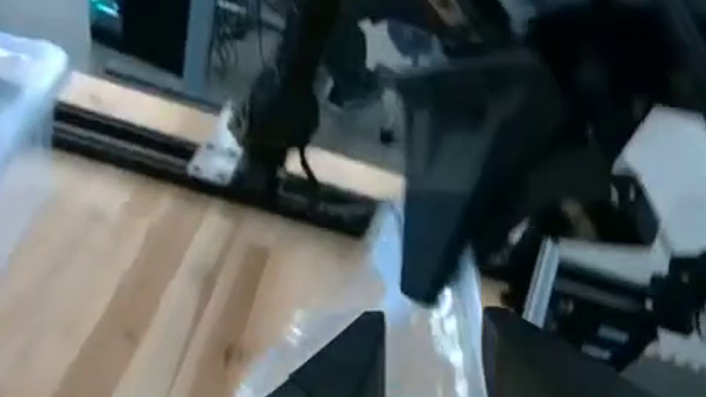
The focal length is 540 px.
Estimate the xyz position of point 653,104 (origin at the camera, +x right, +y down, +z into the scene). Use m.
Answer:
(0.101, -0.032, 0.180)

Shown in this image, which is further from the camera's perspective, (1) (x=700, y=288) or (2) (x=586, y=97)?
(1) (x=700, y=288)

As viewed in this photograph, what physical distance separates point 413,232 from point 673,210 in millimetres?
3231

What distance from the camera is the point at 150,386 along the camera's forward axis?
47.3 centimetres

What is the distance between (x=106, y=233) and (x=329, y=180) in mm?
300

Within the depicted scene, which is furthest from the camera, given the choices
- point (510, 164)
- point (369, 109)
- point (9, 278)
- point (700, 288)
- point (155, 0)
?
point (369, 109)

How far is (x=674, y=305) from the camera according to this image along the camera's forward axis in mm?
733

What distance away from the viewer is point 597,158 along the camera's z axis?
18.9 centimetres

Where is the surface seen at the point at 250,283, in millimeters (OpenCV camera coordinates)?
(-112, 95, 599)

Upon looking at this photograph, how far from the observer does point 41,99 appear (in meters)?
0.49

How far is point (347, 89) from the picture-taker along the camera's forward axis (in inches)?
106.23

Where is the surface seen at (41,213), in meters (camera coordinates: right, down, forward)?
(-0.332, 0.017, 0.592)

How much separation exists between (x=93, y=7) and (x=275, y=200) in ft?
6.89

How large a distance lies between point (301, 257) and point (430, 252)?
490 millimetres

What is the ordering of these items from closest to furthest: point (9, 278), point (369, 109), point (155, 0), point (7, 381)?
point (7, 381) < point (9, 278) < point (155, 0) < point (369, 109)

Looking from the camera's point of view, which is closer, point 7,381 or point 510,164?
point 510,164

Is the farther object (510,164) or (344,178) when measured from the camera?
(344,178)

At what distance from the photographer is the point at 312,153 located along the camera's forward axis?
2.655ft

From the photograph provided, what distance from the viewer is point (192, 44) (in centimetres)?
221.5

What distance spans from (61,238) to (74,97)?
26.3 cm

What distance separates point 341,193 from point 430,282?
572 millimetres

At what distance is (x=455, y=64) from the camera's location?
0.587 feet

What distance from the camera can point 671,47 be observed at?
0.17 meters
